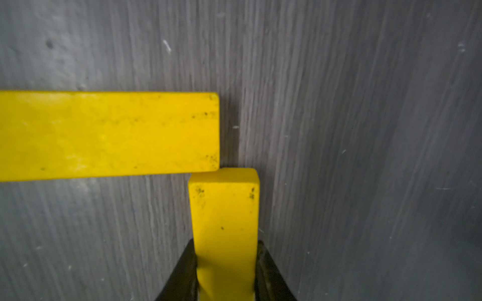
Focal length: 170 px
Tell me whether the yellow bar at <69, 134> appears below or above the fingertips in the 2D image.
The yellow bar at <69, 134> appears above the fingertips in the 2D image.

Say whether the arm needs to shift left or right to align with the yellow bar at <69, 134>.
I'd say left.

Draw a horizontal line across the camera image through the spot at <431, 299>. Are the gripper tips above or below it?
The gripper tips appear above the spot at <431, 299> in the camera image.

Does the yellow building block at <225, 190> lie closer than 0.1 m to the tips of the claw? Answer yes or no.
Yes

